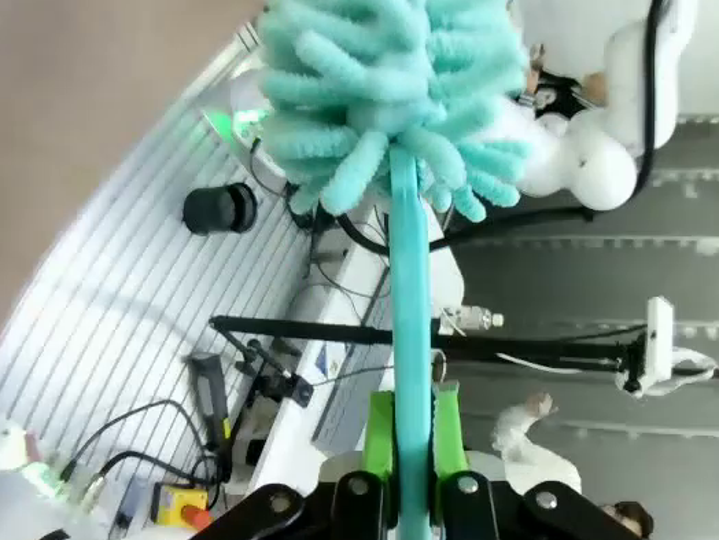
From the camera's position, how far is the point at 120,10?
1.715 feet

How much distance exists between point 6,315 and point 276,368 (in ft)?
1.677

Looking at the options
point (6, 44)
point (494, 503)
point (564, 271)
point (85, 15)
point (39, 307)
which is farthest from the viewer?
point (564, 271)

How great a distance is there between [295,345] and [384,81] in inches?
33.90

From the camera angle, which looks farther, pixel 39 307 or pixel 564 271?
pixel 564 271

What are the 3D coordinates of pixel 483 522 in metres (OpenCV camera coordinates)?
(0.025, 0.051, 0.090)

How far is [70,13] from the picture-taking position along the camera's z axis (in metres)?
0.464

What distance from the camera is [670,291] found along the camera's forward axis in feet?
8.017

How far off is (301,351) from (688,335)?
7.546 feet

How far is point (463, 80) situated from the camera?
127 millimetres

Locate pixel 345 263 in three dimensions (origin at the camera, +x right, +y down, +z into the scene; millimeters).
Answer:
(-31, -15, 1055)

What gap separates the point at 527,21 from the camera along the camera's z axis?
3.293 m

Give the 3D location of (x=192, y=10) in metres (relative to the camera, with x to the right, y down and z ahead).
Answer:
(-0.243, -0.373, 0.624)

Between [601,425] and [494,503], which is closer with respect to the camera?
[494,503]

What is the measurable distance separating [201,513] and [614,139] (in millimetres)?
853

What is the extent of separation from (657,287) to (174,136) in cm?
267.3

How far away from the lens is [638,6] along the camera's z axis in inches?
111.72

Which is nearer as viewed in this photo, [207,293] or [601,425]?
[207,293]

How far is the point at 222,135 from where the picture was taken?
0.868m

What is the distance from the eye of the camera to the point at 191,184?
82.4 centimetres

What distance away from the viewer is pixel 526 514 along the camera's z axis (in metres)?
0.094

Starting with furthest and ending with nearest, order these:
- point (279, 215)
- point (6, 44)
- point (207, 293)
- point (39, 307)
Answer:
point (279, 215)
point (207, 293)
point (39, 307)
point (6, 44)
